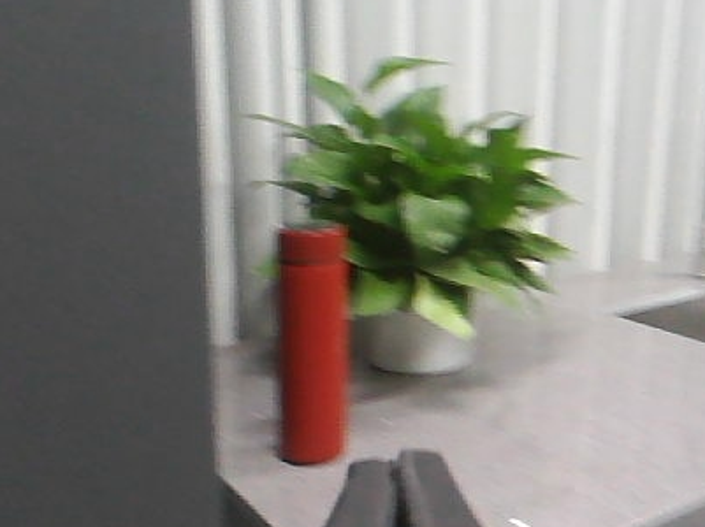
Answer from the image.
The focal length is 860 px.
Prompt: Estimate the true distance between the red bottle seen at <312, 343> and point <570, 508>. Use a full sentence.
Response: The direct distance between the red bottle seen at <312, 343> and point <570, 508> works out to 267 millimeters.

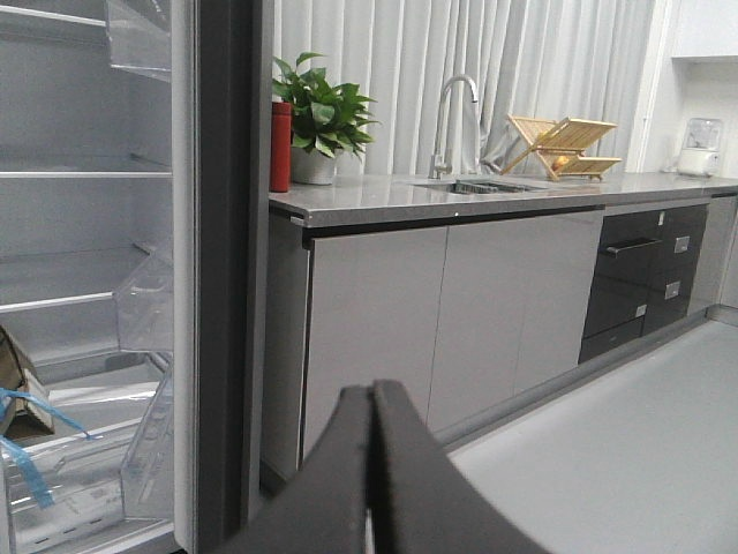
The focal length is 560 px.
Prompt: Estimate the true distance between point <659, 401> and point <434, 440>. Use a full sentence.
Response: The direct distance between point <659, 401> and point <434, 440> works out to 2655 millimeters.

